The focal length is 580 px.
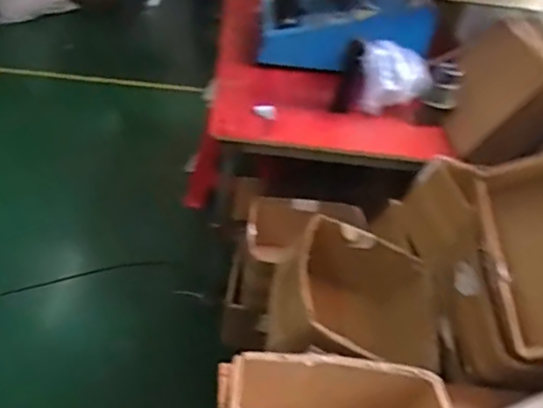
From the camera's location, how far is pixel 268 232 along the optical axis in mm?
1721

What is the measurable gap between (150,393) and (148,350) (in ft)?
0.520

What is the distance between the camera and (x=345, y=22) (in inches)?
76.45

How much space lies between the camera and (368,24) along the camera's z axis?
1.950 meters

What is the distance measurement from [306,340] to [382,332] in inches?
15.25

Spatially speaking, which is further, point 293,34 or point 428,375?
point 293,34

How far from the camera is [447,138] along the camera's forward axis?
5.853 feet

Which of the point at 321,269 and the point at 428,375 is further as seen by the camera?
the point at 321,269

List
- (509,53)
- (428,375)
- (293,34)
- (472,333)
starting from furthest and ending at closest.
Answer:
(293,34) > (509,53) > (472,333) > (428,375)

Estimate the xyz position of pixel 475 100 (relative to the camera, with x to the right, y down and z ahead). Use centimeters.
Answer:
(55.1, -27.6, 174.1)

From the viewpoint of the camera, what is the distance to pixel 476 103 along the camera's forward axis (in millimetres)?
1733

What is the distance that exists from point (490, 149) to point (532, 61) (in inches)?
9.19

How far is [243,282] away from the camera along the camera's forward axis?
159.5 cm

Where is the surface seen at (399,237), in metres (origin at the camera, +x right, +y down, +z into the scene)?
(0.326, 0.092, 1.568)

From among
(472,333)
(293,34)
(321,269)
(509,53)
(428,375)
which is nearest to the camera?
(428,375)

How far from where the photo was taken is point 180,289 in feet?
6.654

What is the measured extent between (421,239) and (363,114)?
0.467 metres

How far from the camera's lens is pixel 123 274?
6.730 feet

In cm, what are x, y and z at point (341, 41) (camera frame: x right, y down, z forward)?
(21.3, -51.2, 198.6)

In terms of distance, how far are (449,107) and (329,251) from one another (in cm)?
65.8

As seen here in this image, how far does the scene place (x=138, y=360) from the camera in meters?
1.813

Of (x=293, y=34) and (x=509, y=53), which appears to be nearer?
(x=509, y=53)

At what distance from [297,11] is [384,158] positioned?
68.3 cm
